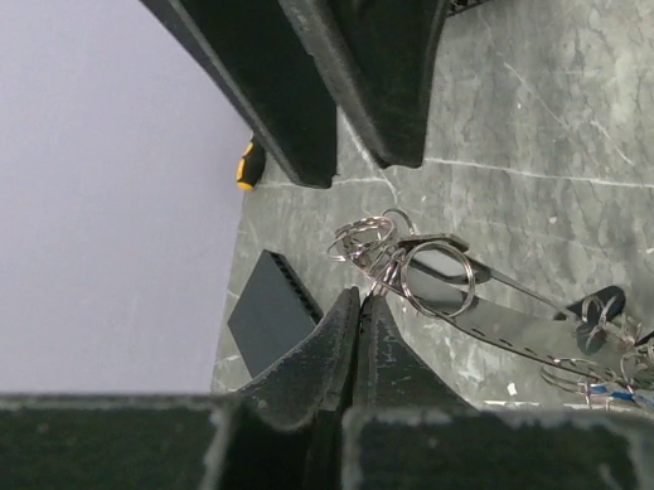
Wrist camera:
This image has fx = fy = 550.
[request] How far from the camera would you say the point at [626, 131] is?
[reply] 12.2 inches.
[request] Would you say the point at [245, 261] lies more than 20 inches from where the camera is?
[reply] Yes.
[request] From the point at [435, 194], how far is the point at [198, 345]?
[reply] 15.6 inches.
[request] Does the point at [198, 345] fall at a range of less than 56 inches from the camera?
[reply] Yes.
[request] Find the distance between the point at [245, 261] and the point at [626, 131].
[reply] 19.4 inches.
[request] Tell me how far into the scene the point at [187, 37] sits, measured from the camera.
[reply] 5.6 inches.
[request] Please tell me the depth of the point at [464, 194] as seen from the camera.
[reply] 16.2 inches.
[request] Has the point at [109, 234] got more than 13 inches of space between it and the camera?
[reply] Yes.
